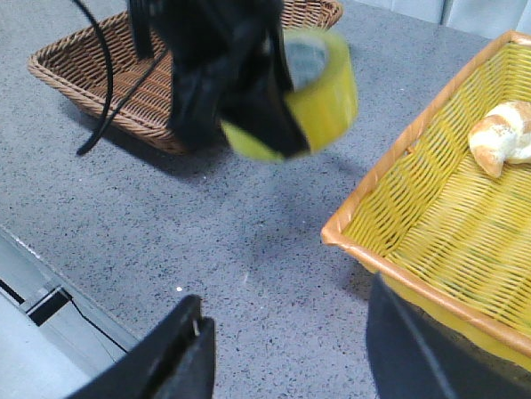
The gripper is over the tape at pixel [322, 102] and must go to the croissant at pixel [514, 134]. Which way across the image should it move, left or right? right
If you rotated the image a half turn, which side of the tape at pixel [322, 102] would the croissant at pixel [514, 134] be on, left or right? left
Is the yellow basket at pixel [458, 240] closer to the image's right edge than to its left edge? yes
